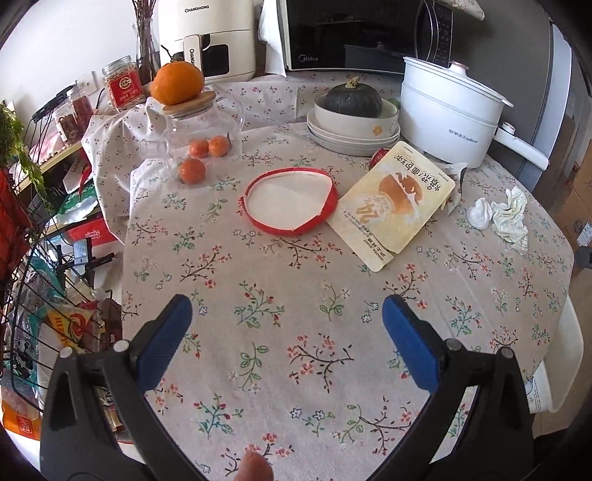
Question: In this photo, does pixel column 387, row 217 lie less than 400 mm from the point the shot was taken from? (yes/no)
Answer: Yes

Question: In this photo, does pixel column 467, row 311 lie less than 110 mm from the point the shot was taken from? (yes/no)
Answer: No

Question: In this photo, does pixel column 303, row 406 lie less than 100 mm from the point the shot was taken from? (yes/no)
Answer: No

